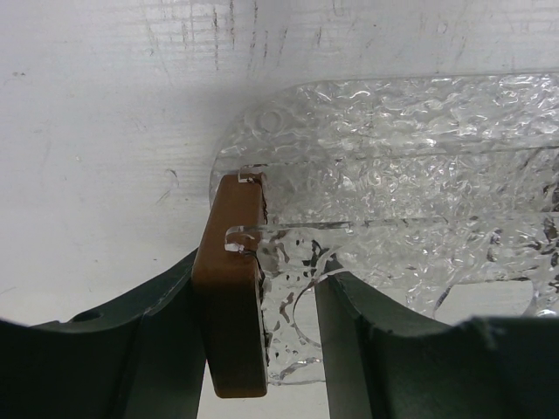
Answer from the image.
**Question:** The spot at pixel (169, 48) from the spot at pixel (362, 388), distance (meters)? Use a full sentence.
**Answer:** In the real scene, the spot at pixel (169, 48) and the spot at pixel (362, 388) are separated by 0.139 m, point to point.

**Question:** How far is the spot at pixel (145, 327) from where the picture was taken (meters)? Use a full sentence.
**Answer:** Seen from the camera, the spot at pixel (145, 327) lies at a depth of 0.067 m.

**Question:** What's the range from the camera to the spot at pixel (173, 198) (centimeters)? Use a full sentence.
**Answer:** The spot at pixel (173, 198) appears at a camera distance of 17.5 cm.

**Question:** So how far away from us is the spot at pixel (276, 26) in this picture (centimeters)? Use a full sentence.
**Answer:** Along the camera's viewing axis, the spot at pixel (276, 26) is 13.7 cm out.

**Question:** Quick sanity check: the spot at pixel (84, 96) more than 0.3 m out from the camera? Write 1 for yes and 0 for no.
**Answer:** 0

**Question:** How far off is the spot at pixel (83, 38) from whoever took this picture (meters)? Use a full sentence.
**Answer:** Relative to the camera, the spot at pixel (83, 38) sits at a depth of 0.137 m.

